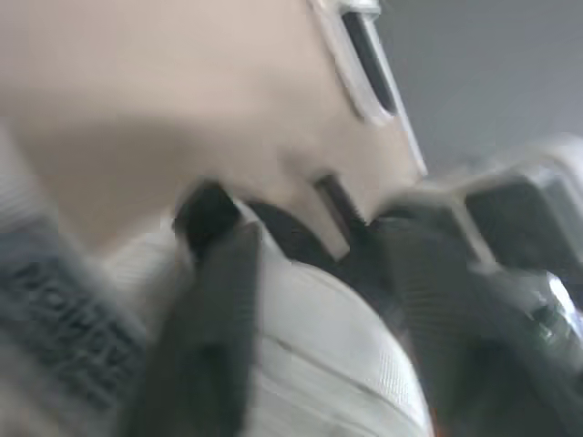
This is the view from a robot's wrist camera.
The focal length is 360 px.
Given 17 centimetres, is the spot at (x=342, y=105) nearer the camera than that? (yes/no)
No

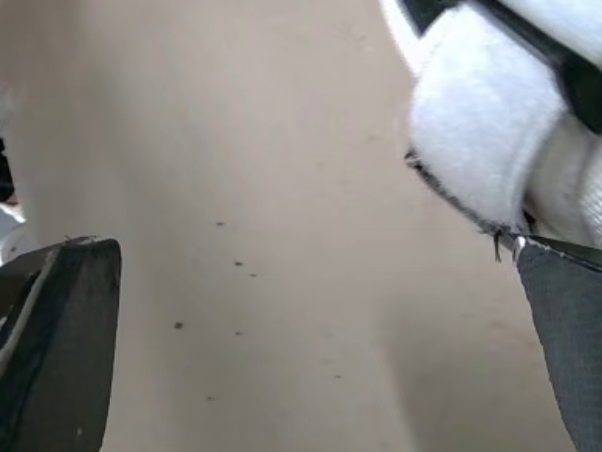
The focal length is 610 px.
Given 16 centimetres, is the spot at (x=598, y=0) nearer the camera than that? (yes/no)
Yes

